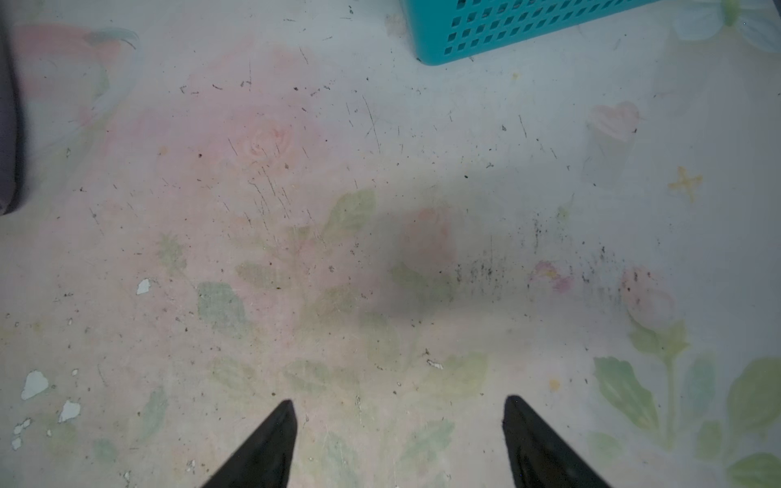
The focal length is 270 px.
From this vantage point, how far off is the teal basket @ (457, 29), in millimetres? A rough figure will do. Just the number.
189
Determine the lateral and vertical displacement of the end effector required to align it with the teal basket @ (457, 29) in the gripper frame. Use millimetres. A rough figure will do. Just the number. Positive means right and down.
+45, -132
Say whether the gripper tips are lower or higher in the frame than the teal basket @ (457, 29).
lower
